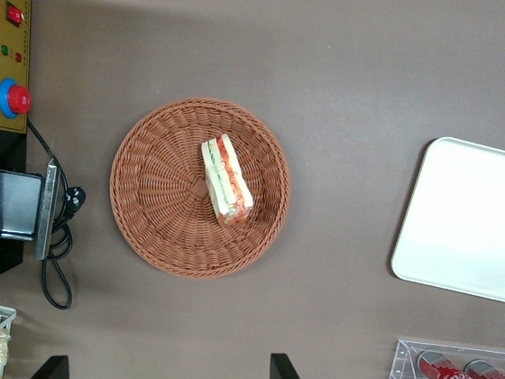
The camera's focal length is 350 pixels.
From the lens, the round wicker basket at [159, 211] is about 24.0 inches away.
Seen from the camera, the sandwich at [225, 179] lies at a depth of 20.6 inches.
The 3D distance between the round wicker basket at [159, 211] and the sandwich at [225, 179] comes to 5.9 inches.
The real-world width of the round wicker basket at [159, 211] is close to 11.5 inches.
